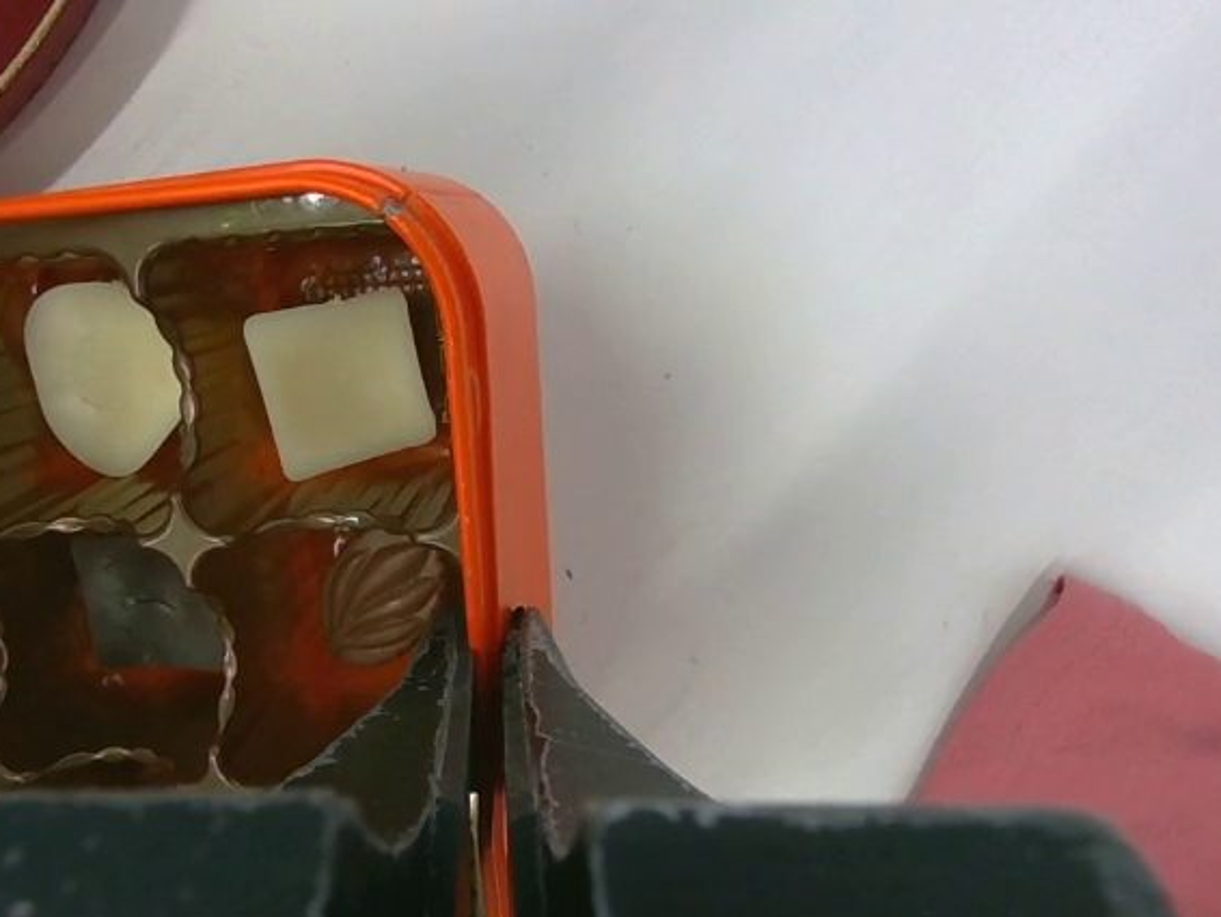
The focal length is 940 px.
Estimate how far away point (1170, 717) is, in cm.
24.7
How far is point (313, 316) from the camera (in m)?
0.152
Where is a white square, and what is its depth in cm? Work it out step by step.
Position in the image: (335, 365)
Opposite edges: (321, 305), (365, 459)
Size in the image = √((365 − 321)² + (459 − 305)²) = 160 px
Actual size ≈ 2.6 cm
Depth = focal length × actual size ÷ size in the image = 940 × 2.6 ÷ 160 = 15.3 cm
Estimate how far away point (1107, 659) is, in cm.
24.4
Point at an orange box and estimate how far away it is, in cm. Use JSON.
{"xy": [438, 216], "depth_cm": 11.7}
